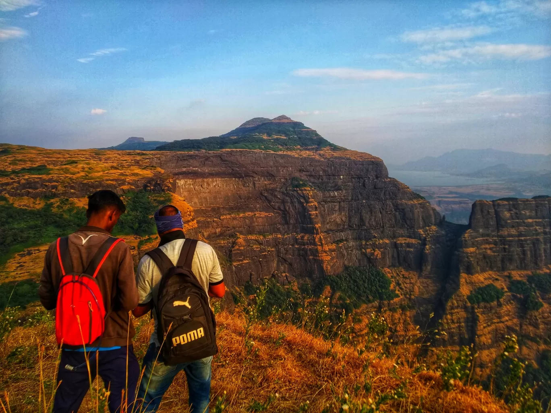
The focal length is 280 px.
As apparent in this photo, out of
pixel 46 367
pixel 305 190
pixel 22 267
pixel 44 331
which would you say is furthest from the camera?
pixel 305 190

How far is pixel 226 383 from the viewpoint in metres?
3.46

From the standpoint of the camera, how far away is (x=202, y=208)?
130ft

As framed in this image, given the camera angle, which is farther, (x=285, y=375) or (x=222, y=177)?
(x=222, y=177)

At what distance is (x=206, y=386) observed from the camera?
2.71 meters

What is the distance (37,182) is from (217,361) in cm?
2993

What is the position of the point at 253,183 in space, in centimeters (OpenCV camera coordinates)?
(-343, -355, 4400)

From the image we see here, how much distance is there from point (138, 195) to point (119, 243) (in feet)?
101

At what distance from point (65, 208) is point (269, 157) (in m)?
28.8

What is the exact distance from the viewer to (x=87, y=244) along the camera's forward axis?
2.27 metres

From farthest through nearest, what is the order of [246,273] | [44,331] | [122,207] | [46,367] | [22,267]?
[246,273], [22,267], [44,331], [46,367], [122,207]

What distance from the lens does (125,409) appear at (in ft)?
7.64

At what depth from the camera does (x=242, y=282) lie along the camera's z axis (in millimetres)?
36188

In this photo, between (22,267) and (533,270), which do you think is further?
(533,270)

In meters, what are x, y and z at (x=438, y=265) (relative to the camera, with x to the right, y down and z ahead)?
(24.67, 8.85, 42.59)

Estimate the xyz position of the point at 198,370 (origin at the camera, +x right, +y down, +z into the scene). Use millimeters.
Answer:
(-725, 1543, 2650)

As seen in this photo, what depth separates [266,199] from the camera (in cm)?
4394

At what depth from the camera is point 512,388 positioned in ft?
10.1

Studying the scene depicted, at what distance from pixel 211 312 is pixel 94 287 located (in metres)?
0.97

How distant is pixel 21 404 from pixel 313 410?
292 centimetres

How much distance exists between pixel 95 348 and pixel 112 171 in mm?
34272

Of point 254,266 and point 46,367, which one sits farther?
point 254,266

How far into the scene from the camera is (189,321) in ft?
7.68
